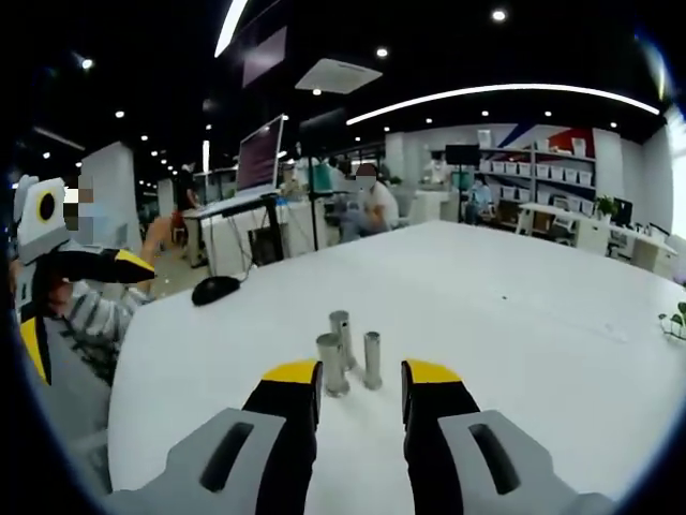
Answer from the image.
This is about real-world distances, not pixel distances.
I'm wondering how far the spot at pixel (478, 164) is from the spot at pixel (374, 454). 4215 mm or so.
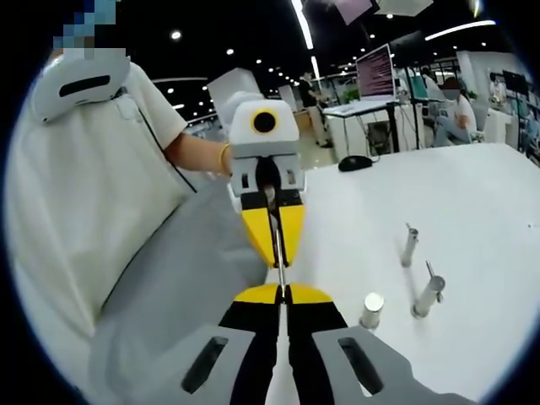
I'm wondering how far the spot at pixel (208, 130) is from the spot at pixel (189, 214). 5147 mm or so.
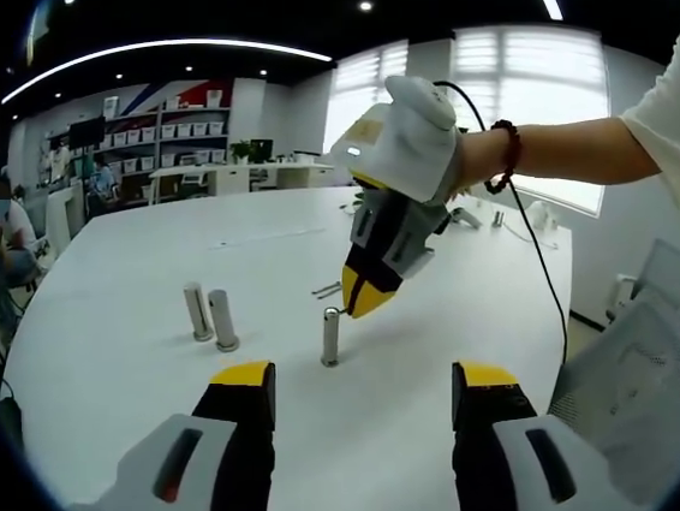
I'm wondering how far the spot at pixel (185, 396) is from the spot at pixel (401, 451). 190 mm or so.
